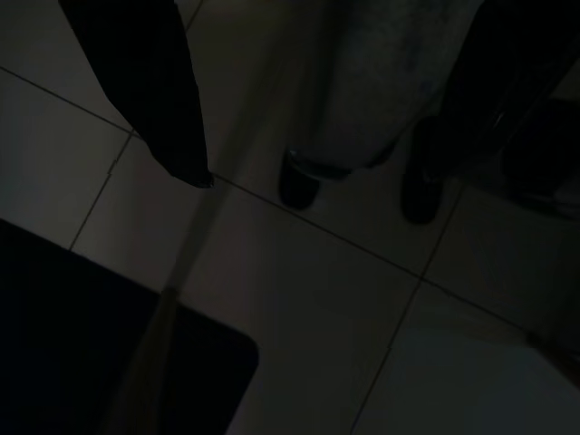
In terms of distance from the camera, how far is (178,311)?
0.642 meters

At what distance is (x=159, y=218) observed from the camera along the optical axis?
0.648m

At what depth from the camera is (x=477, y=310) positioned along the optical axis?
661mm

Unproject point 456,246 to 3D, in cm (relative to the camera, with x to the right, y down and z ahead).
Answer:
(30.2, 3.8, 65.9)

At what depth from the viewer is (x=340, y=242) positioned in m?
0.654

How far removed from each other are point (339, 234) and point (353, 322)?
0.161 m

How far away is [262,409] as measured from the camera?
649 mm

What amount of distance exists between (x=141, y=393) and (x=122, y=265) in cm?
35.2

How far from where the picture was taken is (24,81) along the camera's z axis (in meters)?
0.644

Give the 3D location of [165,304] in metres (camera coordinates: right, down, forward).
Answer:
(-0.199, 0.124, 0.575)

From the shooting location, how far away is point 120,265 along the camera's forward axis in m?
0.644

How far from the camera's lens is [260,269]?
0.651 meters

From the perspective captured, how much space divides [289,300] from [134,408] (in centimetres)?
36.0

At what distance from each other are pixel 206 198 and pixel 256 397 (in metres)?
0.367

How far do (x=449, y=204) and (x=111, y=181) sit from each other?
2.015ft

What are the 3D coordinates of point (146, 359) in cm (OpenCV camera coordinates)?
(-16.2, 15.0, 40.6)

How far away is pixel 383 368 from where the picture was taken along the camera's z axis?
0.656 meters

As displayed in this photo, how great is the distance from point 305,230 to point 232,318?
0.673 feet
